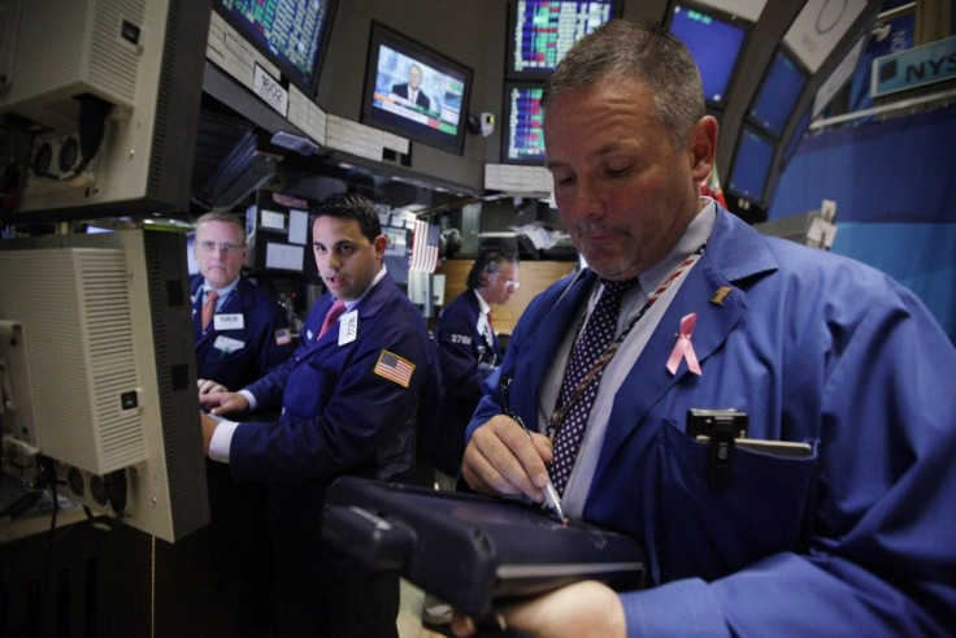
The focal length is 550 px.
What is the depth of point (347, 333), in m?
1.164
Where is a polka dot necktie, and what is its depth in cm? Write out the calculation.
Location: (578, 370)
Edge pixels: (555, 487), (612, 282)
Size in pixels = √((612 - 555)² + (487 - 282)²) = 213 px
Real size ≈ 26.7 cm
Depth = focal length · real size / size in pixels = 550 · 26.7 / 213 = 68.9 cm
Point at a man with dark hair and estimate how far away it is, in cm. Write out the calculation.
Location: (468, 354)
Edge pixels: (439, 484), (494, 250)
Size in pixels = √((494 - 439)² + (484 - 250)²) = 240 px
Real size ≈ 90.1 cm
Depth = focal length · real size / size in pixels = 550 · 90.1 / 240 = 206.5 cm
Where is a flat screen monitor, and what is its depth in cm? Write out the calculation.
Location: (415, 91)
Edge pixels: (369, 39), (464, 146)
Size in pixels = √((464 - 369)² + (146 - 39)²) = 143 px
Real size ≈ 48.4 cm
Depth = focal length · real size / size in pixels = 550 · 48.4 / 143 = 186.2 cm
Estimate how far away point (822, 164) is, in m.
2.210
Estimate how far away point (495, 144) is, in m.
2.147
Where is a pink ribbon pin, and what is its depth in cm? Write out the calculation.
Location: (685, 347)
Edge pixels: (676, 373), (690, 313)
Size in pixels = √((690 - 676)² + (373 - 313)²) = 62 px
Real size ≈ 6.3 cm
Depth = focal length · real size / size in pixels = 550 · 6.3 / 62 = 55.9 cm
